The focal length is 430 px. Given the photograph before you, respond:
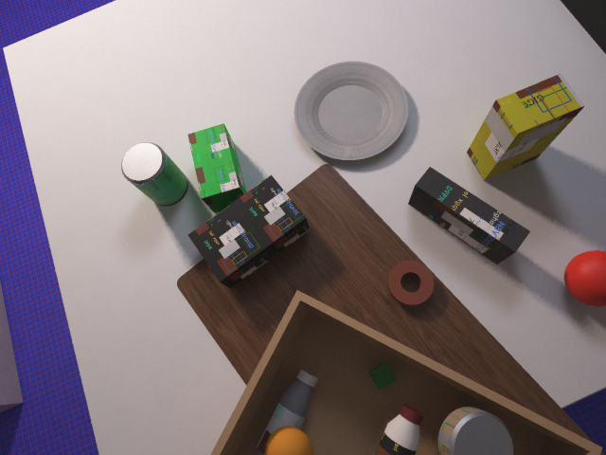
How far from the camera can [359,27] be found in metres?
0.85

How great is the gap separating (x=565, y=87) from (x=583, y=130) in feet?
0.62

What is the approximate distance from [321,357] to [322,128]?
0.40m

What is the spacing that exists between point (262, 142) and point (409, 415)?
0.51 metres

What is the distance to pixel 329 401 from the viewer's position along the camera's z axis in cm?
64.3

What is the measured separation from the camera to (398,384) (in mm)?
640

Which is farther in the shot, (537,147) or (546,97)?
(537,147)

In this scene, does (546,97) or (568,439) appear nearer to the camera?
(568,439)

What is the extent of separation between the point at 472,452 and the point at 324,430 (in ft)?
0.71

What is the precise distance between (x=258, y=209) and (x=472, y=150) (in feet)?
1.22

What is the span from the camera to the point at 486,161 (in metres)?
0.69

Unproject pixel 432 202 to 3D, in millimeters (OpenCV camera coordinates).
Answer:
(200, -39, 659)

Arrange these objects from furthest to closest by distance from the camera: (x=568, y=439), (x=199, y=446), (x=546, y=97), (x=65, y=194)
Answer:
(x=65, y=194)
(x=199, y=446)
(x=546, y=97)
(x=568, y=439)

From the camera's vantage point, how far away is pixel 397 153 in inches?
29.89

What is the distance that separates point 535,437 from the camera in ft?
1.97

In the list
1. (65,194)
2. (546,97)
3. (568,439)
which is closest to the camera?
(568,439)

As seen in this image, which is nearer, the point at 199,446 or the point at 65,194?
the point at 199,446

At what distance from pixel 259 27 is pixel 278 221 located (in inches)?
17.75

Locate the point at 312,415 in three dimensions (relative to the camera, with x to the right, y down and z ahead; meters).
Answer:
(0.015, 0.282, 0.640)

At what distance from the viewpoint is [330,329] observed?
675mm

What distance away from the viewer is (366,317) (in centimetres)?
67.8

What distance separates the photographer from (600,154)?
72.0 centimetres

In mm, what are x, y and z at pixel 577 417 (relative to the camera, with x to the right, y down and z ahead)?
(813, 563, 1267)
